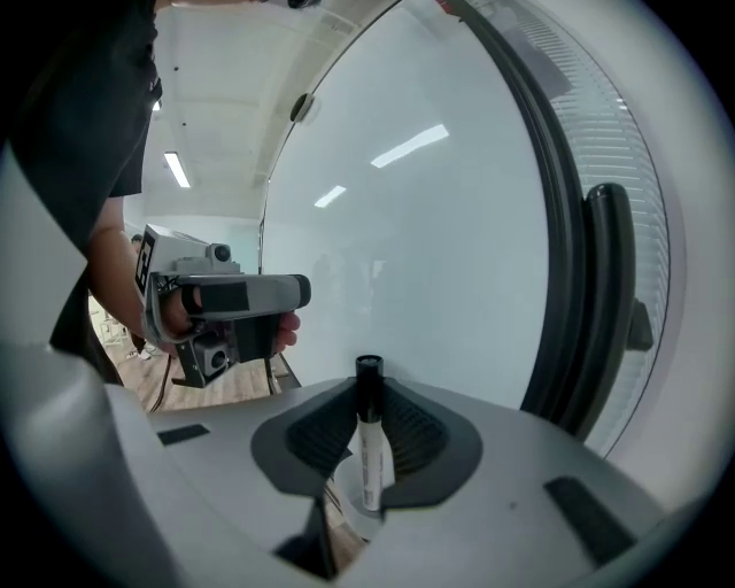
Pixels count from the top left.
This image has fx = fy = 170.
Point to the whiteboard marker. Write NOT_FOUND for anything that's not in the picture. 368,442
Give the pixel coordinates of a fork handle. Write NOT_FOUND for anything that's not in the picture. NOT_FOUND
